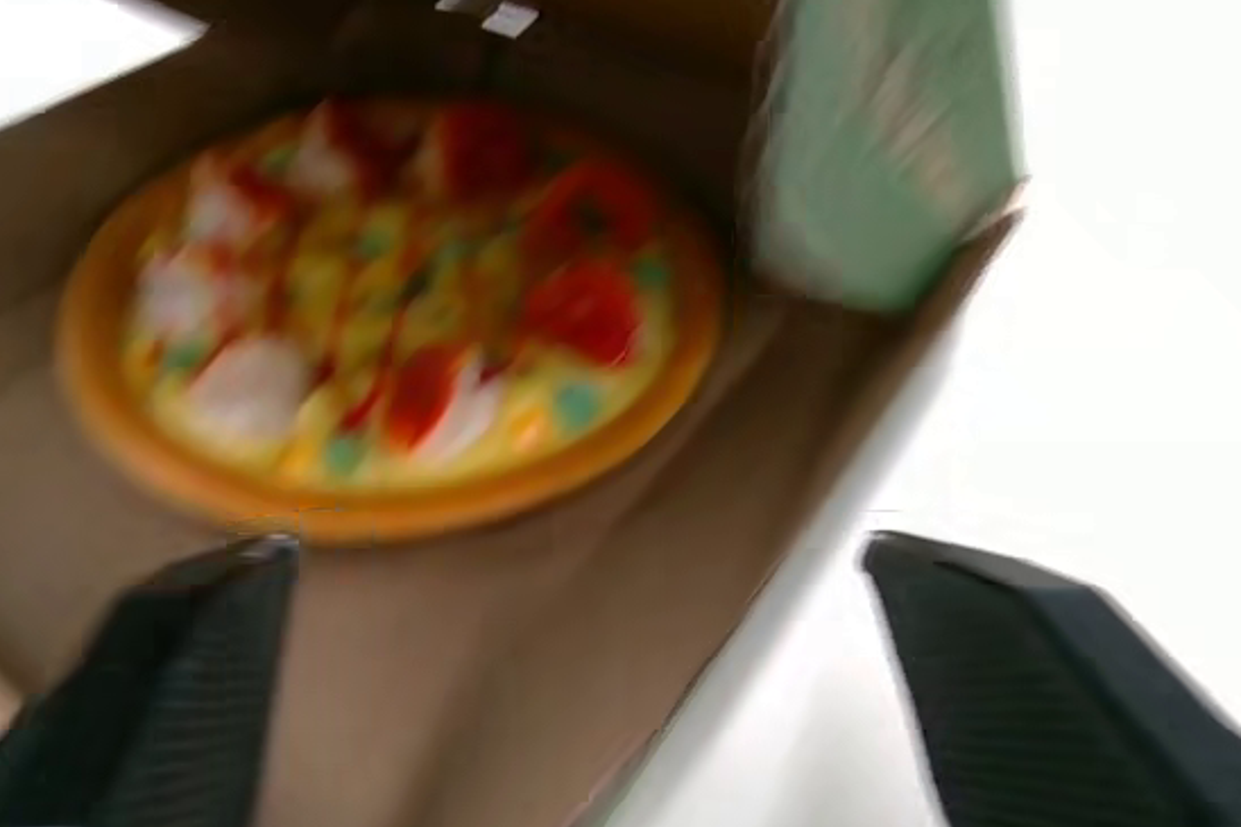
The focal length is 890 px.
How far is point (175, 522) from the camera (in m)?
0.20
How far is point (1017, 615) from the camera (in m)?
0.07
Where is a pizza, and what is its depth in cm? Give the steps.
Location: (386, 307)
Endpoints: (57, 321), (725, 321)
Apparent size = 725 − 57 = 668 px
Physical size ≈ 16.8 cm
Distance = focal length × physical size ÷ apparent size = 890 × 16.8 ÷ 668 = 22.4 cm
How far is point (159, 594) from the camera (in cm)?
7.6
